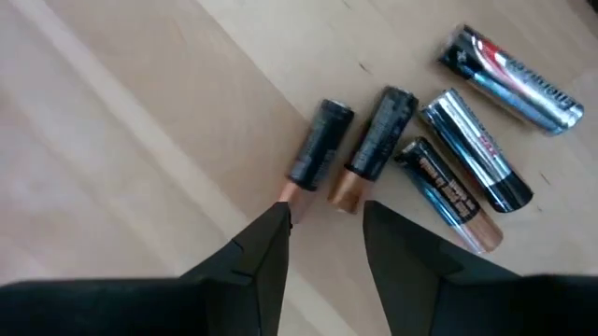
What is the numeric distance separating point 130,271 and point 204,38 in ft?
0.36

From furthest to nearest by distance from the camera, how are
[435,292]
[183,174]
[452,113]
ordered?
1. [183,174]
2. [452,113]
3. [435,292]

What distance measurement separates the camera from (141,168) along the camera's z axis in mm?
132

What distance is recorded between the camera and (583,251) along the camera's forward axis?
116 millimetres

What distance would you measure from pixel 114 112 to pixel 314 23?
9.1 cm

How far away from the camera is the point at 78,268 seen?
0.476 ft

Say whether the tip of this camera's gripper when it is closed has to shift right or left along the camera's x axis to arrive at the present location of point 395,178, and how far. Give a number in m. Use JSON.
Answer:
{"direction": "right", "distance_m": 0.028}

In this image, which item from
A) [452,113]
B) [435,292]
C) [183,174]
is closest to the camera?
[435,292]

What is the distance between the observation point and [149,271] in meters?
0.14

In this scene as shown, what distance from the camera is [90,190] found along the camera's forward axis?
0.14 meters

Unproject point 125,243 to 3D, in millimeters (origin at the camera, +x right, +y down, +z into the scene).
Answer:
(-80, 35, 140)

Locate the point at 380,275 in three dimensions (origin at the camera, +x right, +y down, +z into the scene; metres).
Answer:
(0.024, 0.032, 0.089)

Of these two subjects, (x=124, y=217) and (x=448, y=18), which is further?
(x=124, y=217)

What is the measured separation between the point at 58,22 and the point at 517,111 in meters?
0.18

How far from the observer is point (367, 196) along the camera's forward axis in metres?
0.12

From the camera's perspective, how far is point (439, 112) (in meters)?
0.10

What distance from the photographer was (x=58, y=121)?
13.3 cm

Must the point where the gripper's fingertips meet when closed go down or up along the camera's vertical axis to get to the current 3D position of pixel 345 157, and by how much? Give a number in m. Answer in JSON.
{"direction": "up", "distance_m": 0.022}

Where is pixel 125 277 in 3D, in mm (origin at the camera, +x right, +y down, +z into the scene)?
(-82, 53, 143)

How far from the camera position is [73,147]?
13.4cm

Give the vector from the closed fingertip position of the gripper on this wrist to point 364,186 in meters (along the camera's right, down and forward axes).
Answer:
(0.014, -0.011, 0.003)

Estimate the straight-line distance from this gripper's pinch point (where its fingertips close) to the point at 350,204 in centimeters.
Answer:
1.2

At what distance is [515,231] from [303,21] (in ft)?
0.38

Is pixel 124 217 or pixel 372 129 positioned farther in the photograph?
pixel 124 217

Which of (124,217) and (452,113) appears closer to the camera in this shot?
(452,113)

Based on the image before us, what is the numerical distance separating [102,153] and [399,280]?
0.427 ft

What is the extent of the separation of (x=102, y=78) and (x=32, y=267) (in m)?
0.10
